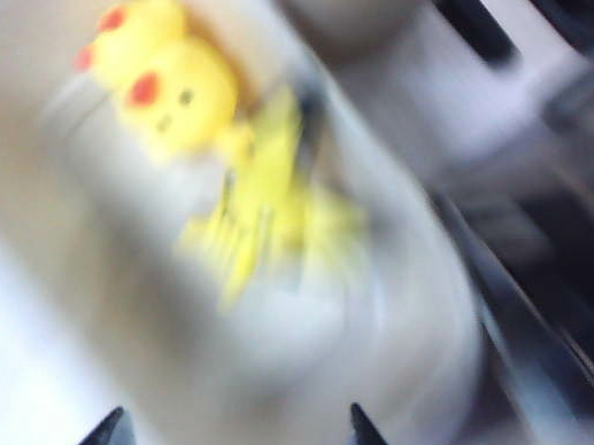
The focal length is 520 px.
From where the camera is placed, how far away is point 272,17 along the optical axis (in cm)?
15.1

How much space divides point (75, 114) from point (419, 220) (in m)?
0.131

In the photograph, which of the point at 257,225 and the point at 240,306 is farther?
the point at 240,306

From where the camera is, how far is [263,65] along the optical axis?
0.162 metres

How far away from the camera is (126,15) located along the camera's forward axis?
0.543 ft

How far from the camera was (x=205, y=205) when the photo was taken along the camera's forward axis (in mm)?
196

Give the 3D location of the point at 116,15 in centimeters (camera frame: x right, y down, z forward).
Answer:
(-5.8, -6.7, 16.7)

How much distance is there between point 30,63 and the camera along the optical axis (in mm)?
170

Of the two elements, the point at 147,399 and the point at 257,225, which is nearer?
the point at 257,225

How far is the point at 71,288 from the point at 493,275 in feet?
0.481

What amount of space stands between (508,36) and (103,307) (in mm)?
186

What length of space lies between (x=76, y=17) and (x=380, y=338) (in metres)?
0.150

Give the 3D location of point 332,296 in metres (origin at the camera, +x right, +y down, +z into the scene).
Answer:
(0.013, 0.028, 0.196)

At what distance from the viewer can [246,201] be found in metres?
0.159

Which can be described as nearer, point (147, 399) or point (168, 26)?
point (168, 26)

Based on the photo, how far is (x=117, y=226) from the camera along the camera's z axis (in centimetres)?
19.5

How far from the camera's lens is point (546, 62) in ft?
0.670

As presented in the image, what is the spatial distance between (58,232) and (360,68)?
0.427ft

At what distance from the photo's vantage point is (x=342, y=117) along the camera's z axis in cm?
15.0

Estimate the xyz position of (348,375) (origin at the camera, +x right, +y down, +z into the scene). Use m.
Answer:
(0.018, 0.055, 0.189)

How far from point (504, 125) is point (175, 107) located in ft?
0.410
